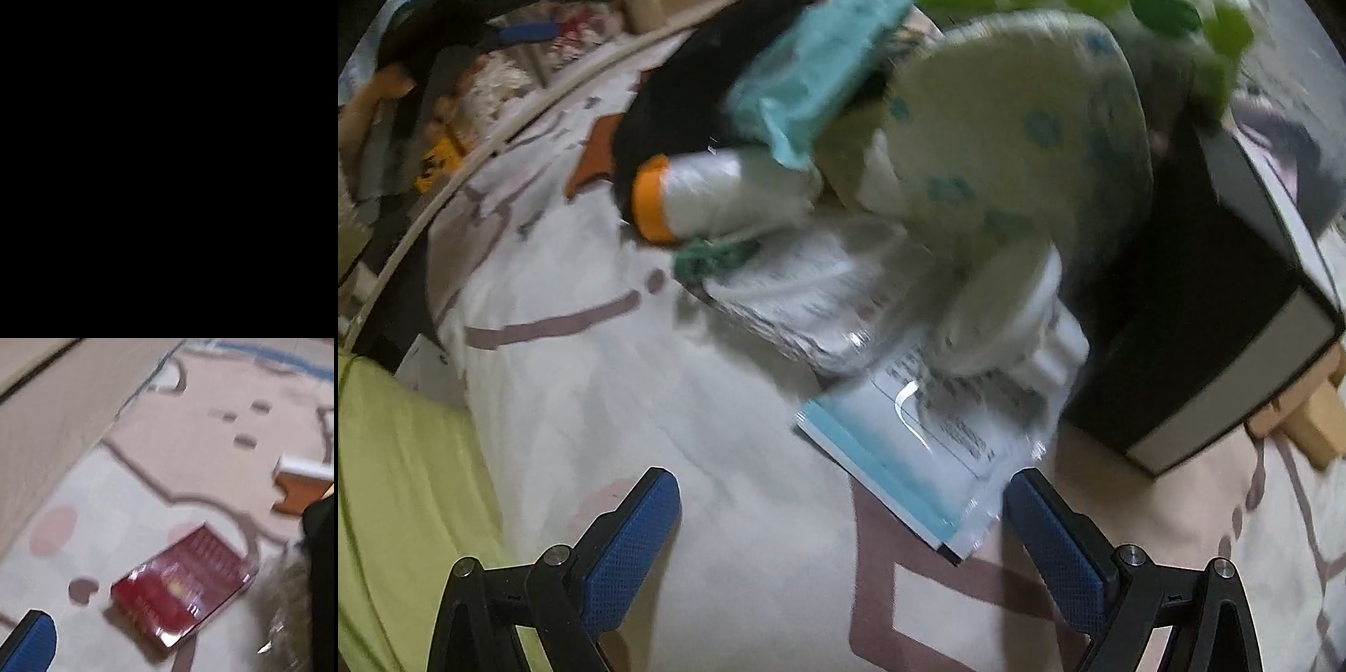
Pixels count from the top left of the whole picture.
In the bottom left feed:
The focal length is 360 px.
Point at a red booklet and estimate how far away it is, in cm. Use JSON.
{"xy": [183, 592], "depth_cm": 22.4}
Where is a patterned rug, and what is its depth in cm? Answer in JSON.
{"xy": [201, 417], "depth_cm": 40.3}
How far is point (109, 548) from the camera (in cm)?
26.0
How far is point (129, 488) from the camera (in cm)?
30.1
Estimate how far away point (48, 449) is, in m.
0.35
